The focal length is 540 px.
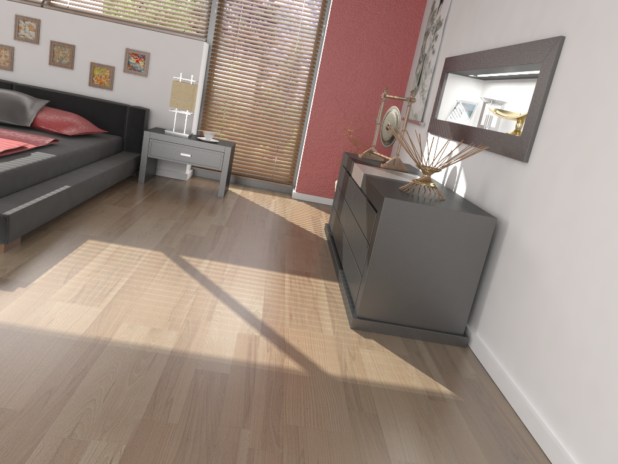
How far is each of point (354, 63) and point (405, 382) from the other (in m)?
3.39

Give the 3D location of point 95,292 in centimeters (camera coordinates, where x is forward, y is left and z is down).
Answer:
(223, 89, 25)

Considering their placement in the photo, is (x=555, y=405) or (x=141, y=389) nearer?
(x=141, y=389)

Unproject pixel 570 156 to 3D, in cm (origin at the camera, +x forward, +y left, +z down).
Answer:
(193, -94, -27)

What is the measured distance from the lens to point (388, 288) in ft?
7.75

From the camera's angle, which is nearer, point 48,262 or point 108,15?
point 48,262

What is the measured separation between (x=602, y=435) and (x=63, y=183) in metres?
2.89

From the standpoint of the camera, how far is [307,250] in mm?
3436

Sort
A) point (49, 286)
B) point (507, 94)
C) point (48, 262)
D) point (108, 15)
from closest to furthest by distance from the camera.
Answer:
point (49, 286) → point (48, 262) → point (507, 94) → point (108, 15)

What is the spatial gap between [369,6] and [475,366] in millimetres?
3418

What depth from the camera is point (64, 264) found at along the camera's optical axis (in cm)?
244

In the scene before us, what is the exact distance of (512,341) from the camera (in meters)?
2.11

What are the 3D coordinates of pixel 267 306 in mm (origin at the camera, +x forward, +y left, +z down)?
(2440, 191, 340)

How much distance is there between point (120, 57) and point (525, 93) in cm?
328

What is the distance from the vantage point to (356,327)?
239 centimetres

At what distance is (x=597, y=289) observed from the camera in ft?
5.42

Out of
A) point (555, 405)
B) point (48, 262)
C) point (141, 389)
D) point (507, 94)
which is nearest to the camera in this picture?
point (141, 389)

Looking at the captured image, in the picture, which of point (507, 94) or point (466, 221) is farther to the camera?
point (507, 94)

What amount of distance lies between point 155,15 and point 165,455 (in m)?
4.32

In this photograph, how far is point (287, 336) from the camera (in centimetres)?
218

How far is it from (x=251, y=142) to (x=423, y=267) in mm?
3027

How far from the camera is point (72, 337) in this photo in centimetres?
185

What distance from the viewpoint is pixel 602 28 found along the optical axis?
1875mm
